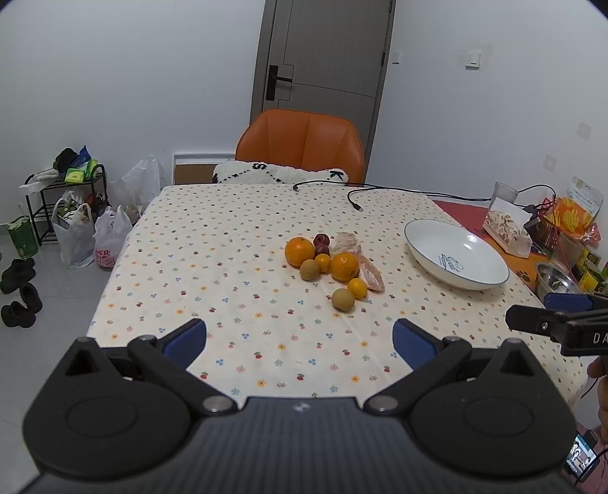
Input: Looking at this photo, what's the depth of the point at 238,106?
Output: 159.1 centimeters
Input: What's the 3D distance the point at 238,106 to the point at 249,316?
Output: 166.9 centimeters
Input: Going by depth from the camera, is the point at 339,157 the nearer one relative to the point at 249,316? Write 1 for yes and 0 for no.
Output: 0
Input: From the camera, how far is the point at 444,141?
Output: 123.9 centimeters
